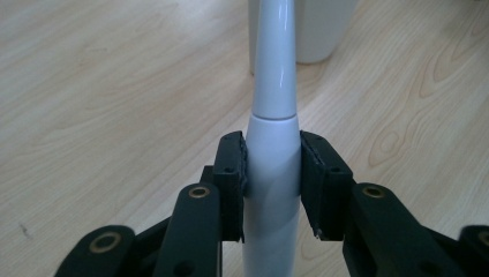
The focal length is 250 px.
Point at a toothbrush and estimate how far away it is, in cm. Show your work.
Location: (272, 202)
Edges: (246, 137), (299, 139)
Size in the image = √((299 - 246)² + (139 - 137)²) = 53 px
Actual size ≈ 2.0 cm
Depth = focal length × actual size / size in the image = 250 × 2.0 / 53 = 9.4 cm
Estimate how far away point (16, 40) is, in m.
0.27
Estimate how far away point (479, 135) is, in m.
0.23
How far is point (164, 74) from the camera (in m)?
0.26
